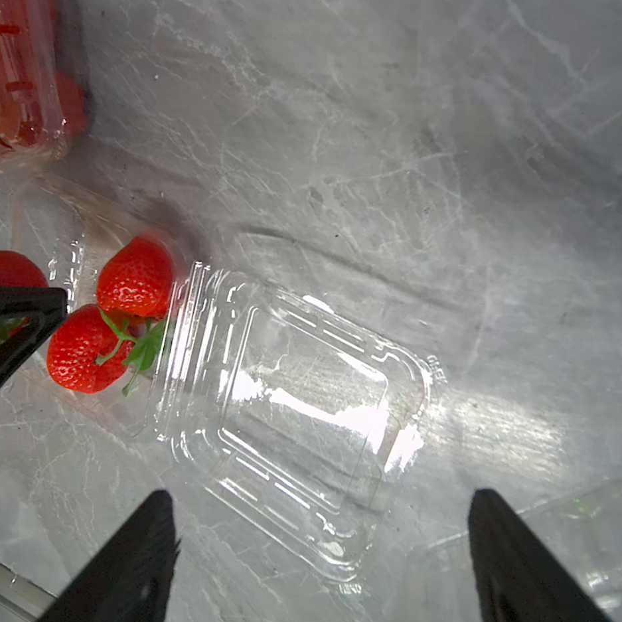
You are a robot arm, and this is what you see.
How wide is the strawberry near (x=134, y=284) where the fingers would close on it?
around 32 mm
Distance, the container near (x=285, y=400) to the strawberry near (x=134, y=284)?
around 84 mm
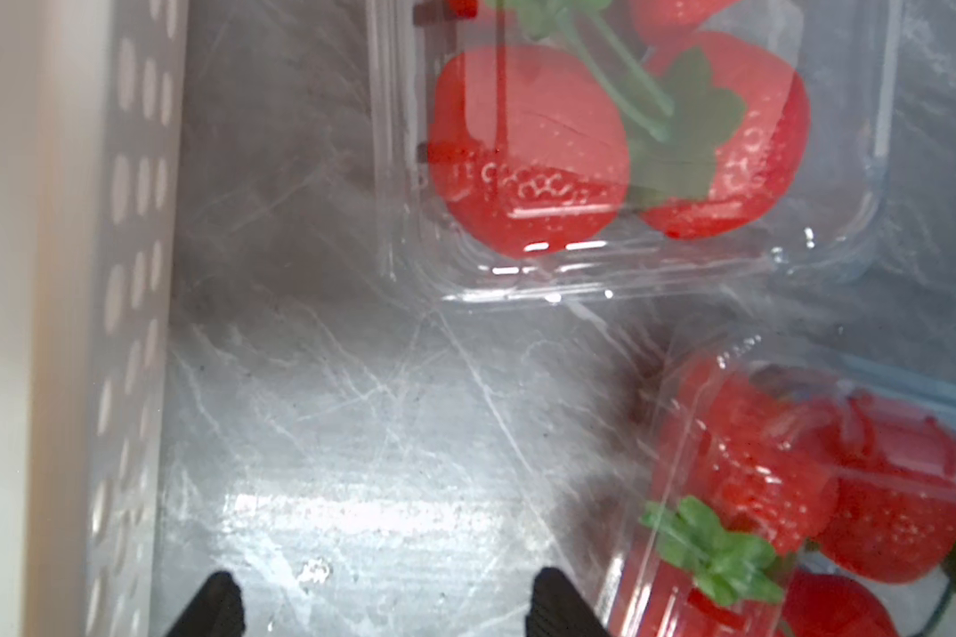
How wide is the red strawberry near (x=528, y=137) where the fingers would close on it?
around 37 mm
